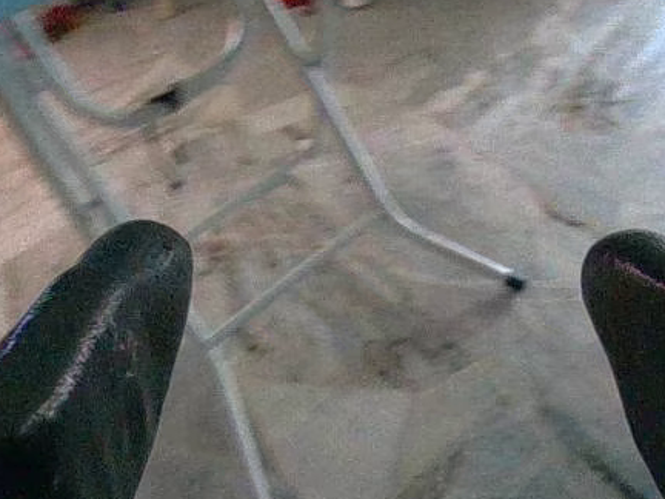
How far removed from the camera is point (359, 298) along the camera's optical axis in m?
1.004

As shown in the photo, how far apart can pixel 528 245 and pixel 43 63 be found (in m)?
0.731

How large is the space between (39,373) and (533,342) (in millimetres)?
887

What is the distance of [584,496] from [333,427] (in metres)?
0.328

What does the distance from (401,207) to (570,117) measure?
385 mm

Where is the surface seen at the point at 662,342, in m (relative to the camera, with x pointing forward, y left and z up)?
(0.079, -0.042, -0.012)

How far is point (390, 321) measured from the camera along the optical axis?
3.152ft

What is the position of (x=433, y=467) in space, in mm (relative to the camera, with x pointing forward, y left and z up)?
(810, -130, -279)

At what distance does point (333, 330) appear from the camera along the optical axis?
3.194 ft

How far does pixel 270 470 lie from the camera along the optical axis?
85.4 centimetres

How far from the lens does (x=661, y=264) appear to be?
81 millimetres

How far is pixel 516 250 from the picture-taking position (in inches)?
39.24

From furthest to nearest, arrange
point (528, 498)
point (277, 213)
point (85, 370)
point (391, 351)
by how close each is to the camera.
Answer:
1. point (277, 213)
2. point (391, 351)
3. point (528, 498)
4. point (85, 370)

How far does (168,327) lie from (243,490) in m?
0.820

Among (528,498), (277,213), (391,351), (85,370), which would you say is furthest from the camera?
(277,213)

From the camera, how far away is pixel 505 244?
1009 mm

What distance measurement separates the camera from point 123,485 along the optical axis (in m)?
0.076

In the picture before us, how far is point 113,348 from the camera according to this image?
7.0cm

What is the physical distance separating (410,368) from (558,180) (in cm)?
44.4

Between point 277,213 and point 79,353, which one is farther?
point 277,213

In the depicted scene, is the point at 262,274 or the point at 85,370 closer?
the point at 85,370

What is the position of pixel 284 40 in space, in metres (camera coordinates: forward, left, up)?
(0.832, 0.065, 0.280)

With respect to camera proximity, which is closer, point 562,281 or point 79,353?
point 79,353
